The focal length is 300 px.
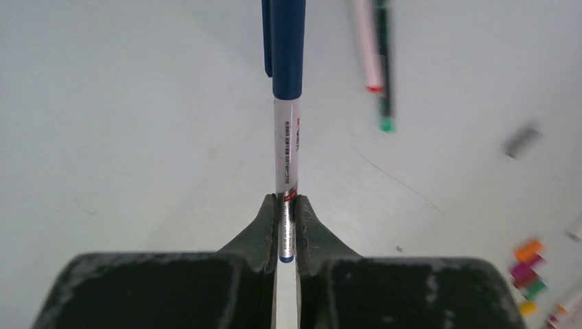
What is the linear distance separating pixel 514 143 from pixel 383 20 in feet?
0.64

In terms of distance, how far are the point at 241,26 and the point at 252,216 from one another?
141 millimetres

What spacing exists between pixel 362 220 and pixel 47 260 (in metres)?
0.25

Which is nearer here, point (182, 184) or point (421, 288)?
point (421, 288)

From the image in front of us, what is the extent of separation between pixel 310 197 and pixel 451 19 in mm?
171

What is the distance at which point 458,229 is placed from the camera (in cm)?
31.7

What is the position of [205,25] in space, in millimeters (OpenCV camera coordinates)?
(-52, -83, 174)

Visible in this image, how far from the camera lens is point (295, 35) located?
92 mm

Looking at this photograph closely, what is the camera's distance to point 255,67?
0.630 feet

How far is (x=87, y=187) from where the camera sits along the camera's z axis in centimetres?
19.7

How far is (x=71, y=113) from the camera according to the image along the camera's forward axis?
176 millimetres

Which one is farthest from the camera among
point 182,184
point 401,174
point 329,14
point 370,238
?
point 370,238

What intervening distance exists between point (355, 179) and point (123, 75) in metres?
0.18

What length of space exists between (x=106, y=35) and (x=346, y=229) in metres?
0.23

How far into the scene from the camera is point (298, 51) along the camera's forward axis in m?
0.10

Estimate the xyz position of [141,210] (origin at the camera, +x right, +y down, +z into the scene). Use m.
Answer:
(-0.110, 0.033, 0.213)

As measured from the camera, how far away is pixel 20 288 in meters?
0.21

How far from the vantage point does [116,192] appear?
203 millimetres

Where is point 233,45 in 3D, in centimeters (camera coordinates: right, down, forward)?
(-3.7, -7.4, 18.3)

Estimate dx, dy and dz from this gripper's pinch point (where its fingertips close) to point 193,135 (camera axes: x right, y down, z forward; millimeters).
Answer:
(-65, -38, 51)

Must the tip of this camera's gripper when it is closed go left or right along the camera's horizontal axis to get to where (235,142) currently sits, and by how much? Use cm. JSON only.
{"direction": "left", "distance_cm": 3.9}

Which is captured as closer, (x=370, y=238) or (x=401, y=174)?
(x=401, y=174)

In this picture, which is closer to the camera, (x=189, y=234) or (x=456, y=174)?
(x=189, y=234)

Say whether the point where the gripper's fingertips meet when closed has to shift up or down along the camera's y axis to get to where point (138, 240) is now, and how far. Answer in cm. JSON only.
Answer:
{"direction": "down", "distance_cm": 4.0}

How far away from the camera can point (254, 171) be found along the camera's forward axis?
0.22 m

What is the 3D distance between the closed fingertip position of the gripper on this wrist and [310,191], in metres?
0.10

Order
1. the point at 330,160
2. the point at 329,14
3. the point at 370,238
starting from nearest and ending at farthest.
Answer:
the point at 329,14, the point at 330,160, the point at 370,238
